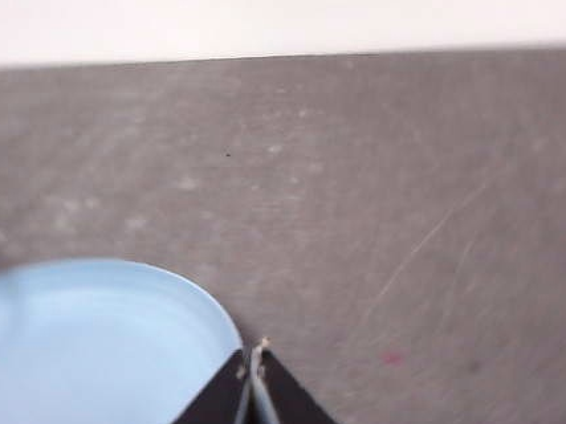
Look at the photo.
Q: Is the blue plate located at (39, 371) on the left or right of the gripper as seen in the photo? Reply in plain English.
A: Going by the photo, left.
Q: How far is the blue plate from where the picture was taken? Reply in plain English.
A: 31.3cm.
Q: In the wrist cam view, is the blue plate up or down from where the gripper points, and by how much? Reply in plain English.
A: The blue plate is 10.0cm down.
